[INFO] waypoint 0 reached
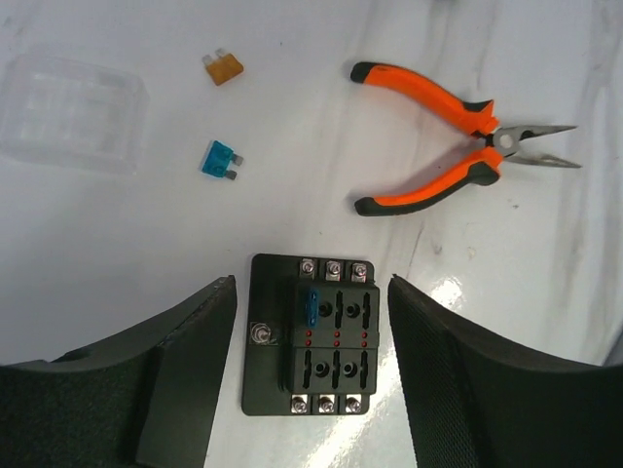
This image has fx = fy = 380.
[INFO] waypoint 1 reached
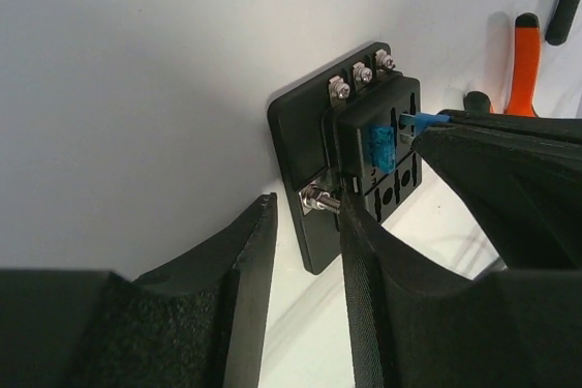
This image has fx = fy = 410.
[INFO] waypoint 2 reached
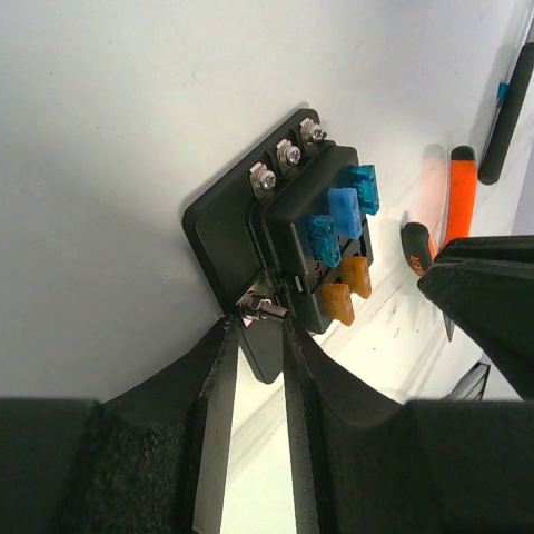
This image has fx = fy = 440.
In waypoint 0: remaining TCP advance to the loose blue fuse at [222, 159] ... 87 mm.
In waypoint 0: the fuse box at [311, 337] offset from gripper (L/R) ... Right 7 mm.
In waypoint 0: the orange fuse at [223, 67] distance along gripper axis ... 134 mm.
